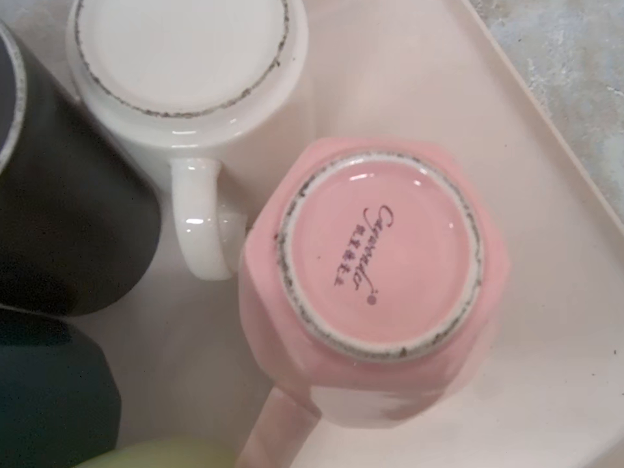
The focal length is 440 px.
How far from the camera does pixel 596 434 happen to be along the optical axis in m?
0.182

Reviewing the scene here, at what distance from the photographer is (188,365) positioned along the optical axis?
20.3 cm

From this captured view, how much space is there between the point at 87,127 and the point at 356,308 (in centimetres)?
11.9

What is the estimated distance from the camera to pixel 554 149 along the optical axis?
216mm

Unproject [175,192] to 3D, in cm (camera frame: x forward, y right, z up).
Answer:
(15.6, -4.5, 1.2)

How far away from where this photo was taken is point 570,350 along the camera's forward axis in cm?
19.3

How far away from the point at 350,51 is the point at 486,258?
18.0 centimetres

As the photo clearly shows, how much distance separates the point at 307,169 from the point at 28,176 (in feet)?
0.273

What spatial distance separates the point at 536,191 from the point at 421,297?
0.156m

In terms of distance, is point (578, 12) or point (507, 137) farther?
point (578, 12)

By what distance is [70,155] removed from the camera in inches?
5.88

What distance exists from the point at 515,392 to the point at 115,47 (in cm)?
20.4

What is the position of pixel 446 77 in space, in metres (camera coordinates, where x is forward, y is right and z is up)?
(0.239, 0.075, 0.079)

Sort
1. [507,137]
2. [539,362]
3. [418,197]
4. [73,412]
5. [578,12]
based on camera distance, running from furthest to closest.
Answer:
[578,12] → [507,137] → [539,362] → [73,412] → [418,197]

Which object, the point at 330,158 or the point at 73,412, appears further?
the point at 73,412

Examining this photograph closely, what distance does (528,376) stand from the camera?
19.1cm

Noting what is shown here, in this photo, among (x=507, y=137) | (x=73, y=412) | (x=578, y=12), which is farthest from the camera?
(x=578, y=12)

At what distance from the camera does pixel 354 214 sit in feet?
0.339

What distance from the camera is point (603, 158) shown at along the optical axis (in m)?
0.224

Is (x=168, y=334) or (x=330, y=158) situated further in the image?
(x=168, y=334)

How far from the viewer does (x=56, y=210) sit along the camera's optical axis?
0.489 feet

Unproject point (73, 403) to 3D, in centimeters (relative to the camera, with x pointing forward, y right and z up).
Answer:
(17.0, -8.8, -6.0)
